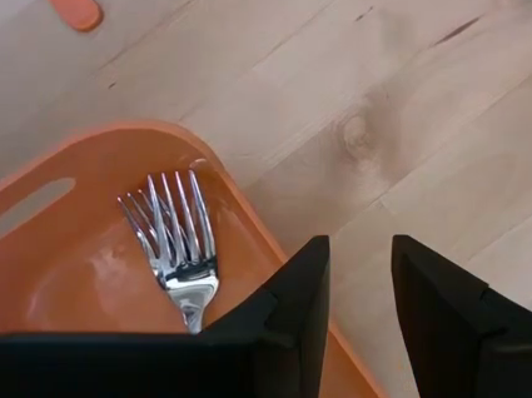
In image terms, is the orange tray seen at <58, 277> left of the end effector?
Yes.
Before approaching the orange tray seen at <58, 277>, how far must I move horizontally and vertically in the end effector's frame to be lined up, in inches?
Left 5.5 inches, then down 2.3 inches.
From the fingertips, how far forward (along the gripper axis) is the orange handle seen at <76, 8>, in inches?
Approximately 5.0 inches.
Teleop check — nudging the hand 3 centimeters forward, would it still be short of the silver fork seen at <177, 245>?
Yes.
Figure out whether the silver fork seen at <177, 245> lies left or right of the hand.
Left.
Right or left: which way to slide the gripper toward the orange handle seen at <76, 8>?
Left.
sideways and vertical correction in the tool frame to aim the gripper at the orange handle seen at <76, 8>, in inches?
Left 5.4 inches, then up 2.7 inches.
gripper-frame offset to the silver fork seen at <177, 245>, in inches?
Left 3.2 inches, then down 1.6 inches, then forward 3.1 inches.
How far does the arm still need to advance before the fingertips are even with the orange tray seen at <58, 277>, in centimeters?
Approximately 7.4 centimeters.
